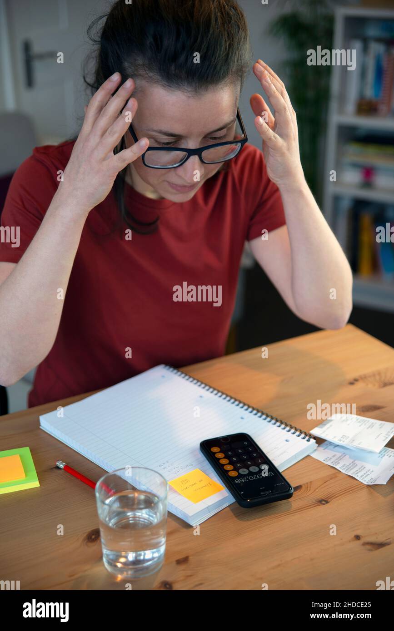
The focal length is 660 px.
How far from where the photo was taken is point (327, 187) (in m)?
3.14

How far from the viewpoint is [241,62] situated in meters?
1.07

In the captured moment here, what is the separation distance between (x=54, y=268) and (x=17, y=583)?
47 centimetres

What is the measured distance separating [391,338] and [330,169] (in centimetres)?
84

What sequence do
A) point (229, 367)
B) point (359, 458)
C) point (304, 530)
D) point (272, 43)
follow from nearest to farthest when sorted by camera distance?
point (304, 530) → point (359, 458) → point (229, 367) → point (272, 43)

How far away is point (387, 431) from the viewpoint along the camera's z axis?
103 centimetres

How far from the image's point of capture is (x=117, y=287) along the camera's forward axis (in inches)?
50.6

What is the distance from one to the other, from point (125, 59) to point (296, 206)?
41 cm

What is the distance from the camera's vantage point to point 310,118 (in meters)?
3.35

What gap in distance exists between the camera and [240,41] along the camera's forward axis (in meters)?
1.07

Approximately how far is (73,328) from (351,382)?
540mm

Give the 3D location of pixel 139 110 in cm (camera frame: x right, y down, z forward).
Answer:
(-9, -32, 103)

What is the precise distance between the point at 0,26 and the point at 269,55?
1.42 meters

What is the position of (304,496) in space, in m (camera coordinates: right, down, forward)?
(0.14, 0.24, 0.89)

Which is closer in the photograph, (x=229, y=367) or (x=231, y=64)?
(x=231, y=64)

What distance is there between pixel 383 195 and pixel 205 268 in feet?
6.00

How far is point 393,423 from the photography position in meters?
1.06

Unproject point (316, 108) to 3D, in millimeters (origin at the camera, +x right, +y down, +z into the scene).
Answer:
(603, -1042, 3334)

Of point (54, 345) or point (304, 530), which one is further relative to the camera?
point (54, 345)

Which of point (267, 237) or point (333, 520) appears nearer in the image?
point (333, 520)

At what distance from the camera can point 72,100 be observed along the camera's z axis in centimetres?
364

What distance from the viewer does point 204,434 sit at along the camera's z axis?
1.00m

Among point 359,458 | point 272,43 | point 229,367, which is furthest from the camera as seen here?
point 272,43
